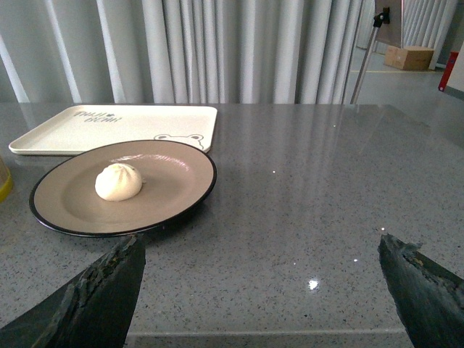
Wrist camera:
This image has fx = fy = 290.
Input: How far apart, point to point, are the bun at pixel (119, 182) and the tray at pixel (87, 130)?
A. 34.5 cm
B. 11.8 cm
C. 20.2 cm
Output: A. 34.5 cm
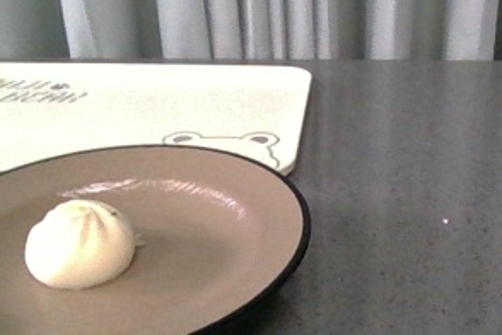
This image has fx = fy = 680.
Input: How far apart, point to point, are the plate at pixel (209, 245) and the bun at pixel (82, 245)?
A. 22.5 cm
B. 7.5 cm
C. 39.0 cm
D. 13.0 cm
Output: B. 7.5 cm
